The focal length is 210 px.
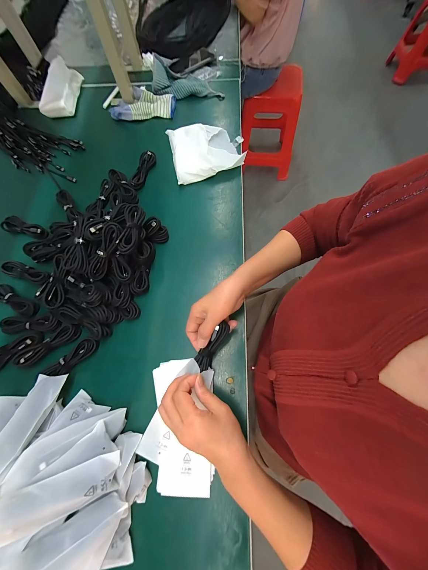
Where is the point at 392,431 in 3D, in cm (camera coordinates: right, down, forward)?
(13.1, 10.8, 15.3)

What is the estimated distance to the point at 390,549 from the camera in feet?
0.51

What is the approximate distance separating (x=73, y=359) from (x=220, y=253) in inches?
13.37

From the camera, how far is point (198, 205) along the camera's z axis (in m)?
0.50

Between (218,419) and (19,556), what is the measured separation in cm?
27.7

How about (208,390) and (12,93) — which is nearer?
(208,390)

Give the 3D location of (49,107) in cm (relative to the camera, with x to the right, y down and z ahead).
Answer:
(-46.7, -50.5, 59.3)

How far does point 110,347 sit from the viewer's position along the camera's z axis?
0.39 m

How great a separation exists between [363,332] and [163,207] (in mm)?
469

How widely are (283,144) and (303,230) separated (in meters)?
1.37

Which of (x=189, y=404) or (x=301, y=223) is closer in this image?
(x=189, y=404)

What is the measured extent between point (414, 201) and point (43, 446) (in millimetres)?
519

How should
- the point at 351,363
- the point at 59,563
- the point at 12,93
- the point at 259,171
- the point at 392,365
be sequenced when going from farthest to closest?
the point at 259,171 → the point at 12,93 → the point at 59,563 → the point at 351,363 → the point at 392,365

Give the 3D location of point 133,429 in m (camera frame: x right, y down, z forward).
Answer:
(-0.130, 0.233, 0.336)

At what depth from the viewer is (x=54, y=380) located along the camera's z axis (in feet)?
1.13

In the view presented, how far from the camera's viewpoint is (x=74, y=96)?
628 millimetres

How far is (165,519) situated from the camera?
0.30 m

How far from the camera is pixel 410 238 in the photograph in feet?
0.61

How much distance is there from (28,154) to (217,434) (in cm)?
79.1

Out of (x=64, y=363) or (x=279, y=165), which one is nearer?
(x=64, y=363)

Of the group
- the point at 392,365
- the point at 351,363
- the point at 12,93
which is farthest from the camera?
the point at 12,93

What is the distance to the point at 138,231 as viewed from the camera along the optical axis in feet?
1.26

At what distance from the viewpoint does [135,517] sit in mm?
301
